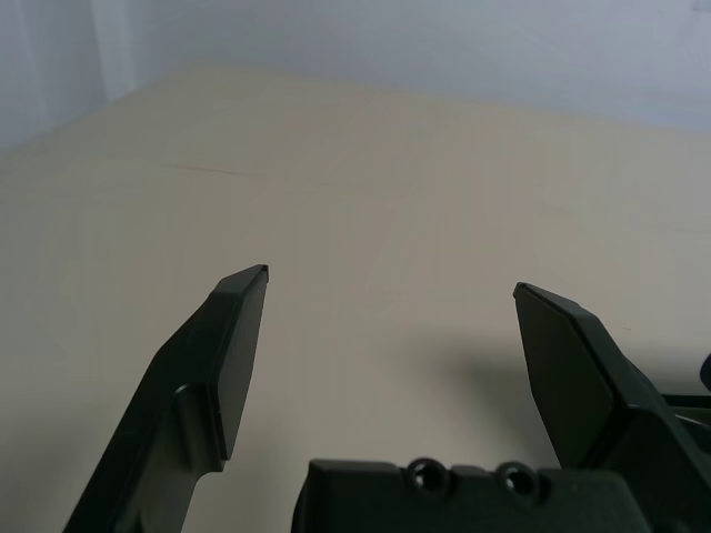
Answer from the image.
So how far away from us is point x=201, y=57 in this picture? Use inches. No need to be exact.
25 inches
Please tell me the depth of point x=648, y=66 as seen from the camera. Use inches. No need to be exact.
25 inches
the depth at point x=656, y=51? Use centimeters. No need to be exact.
62 centimeters
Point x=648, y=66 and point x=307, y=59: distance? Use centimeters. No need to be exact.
49 centimeters
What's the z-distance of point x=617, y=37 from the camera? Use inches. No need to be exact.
24 inches
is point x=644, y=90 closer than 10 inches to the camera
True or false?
false
